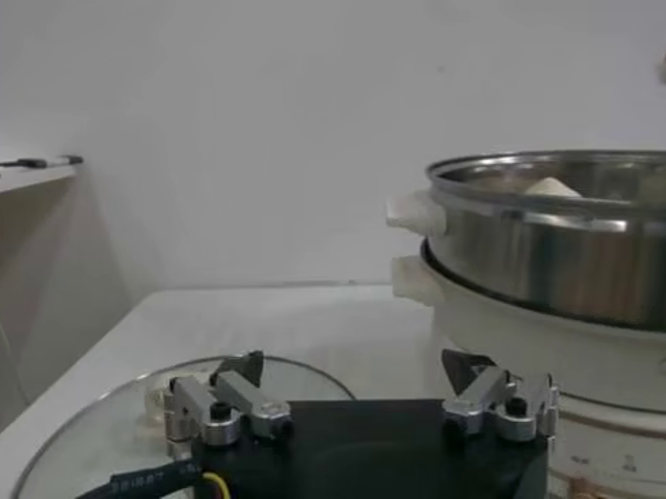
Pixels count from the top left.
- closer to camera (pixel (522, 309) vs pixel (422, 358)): Pixel (522, 309).
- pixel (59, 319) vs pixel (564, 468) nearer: Pixel (564, 468).
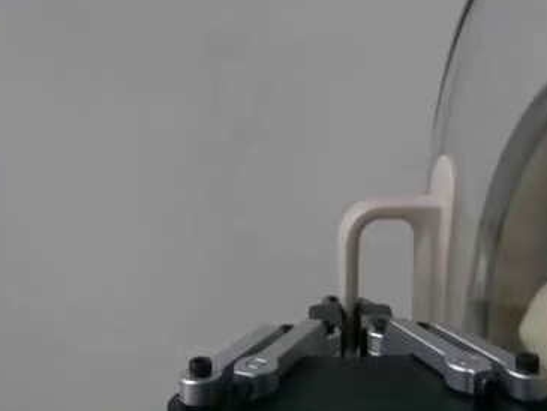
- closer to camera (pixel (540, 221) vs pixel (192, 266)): Pixel (540, 221).
